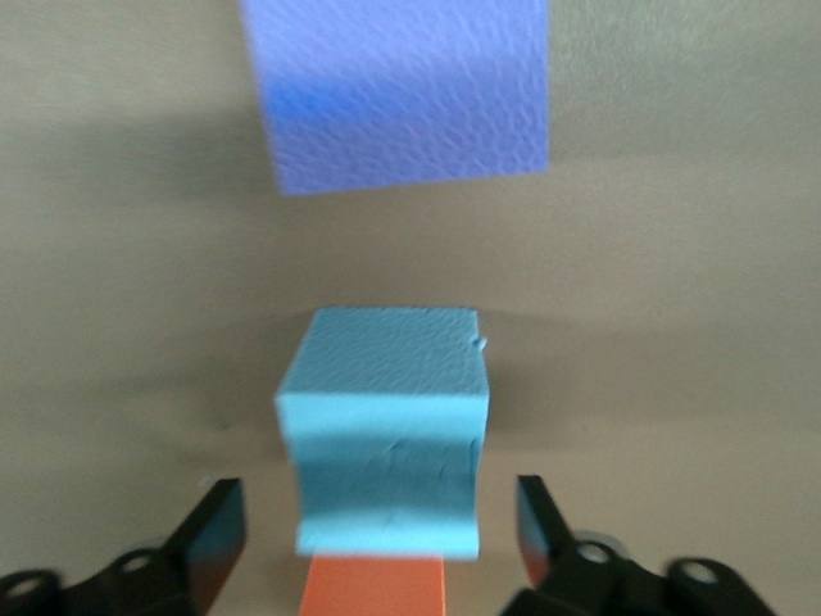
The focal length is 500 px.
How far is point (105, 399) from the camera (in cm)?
21.9
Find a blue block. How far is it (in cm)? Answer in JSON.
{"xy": [385, 425], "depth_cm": 14.6}
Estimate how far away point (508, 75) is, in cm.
15.3
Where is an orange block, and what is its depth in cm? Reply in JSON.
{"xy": [371, 588], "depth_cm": 22.7}
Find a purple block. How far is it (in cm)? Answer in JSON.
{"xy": [403, 89], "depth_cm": 15.5}
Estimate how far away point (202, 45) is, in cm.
15.7
